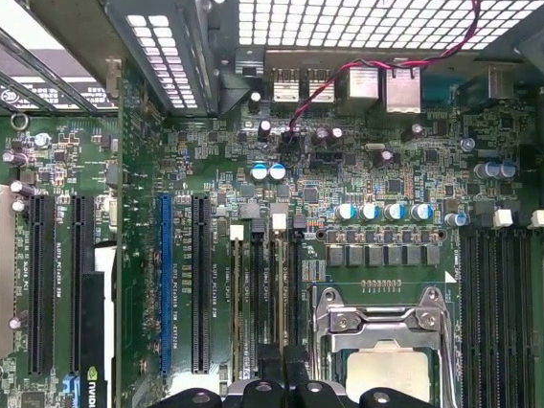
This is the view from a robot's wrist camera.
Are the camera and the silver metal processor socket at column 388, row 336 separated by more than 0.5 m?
No
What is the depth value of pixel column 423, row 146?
Approximately 0.212 m
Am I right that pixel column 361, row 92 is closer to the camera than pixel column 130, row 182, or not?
No
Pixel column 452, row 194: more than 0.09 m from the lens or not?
Yes
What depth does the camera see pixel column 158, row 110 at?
Approximately 0.178 m
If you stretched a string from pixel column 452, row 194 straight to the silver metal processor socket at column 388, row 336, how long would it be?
Approximately 0.084 m
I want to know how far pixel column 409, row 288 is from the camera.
Approximately 0.205 m
